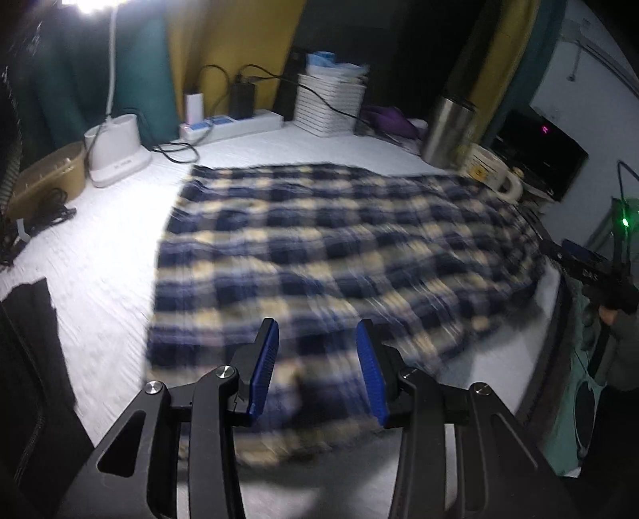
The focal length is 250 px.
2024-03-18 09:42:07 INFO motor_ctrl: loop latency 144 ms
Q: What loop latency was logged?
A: The logged loop latency was 144 ms.
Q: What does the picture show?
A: A two-fingered gripper reaches toward a plaid cloth spread on a white table, with a lamp, a basket, a mug and other items around the edges.
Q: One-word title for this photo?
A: Plaid
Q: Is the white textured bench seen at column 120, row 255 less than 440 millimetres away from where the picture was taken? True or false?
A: True.
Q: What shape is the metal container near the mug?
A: It is a tall cylinder.
